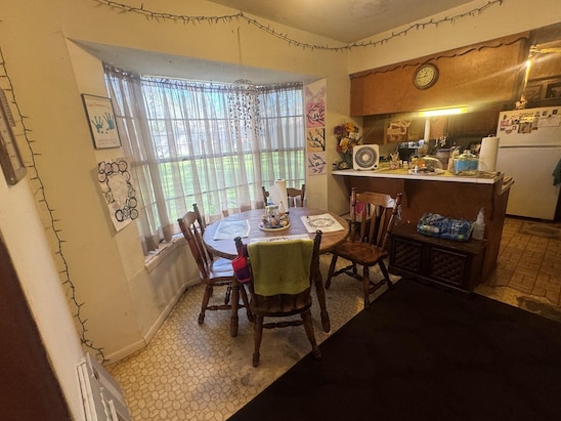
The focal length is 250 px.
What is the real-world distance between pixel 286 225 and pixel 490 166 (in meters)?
1.95

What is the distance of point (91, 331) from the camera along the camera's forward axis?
1.63m

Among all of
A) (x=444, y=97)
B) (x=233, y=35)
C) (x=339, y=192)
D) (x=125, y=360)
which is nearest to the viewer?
(x=125, y=360)

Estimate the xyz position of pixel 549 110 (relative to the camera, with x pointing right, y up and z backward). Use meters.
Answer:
(3.68, 1.37, -3.46)

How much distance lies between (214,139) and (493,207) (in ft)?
8.83

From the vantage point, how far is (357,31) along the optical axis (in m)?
2.72

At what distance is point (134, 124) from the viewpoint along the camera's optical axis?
2.06 metres

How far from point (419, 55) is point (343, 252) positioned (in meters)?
2.24

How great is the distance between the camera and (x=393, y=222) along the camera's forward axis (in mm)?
2146

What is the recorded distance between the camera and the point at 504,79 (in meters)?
2.28

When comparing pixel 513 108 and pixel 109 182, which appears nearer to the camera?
pixel 109 182

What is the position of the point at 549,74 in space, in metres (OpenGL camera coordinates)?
(3.94, 2.00, -3.71)

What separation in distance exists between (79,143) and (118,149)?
0.89ft

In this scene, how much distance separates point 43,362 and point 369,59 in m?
3.58

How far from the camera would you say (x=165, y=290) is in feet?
7.25

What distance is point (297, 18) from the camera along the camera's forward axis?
2.36 m

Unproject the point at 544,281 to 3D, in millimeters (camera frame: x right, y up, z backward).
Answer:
(2454, -658, -2352)

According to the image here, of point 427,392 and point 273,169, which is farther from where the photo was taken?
point 273,169

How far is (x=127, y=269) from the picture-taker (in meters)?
1.73

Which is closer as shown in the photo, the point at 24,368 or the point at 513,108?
the point at 24,368

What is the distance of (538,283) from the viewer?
7.64 ft

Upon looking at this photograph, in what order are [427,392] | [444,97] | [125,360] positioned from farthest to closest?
[444,97] → [125,360] → [427,392]

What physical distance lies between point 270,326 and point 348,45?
3.22 metres
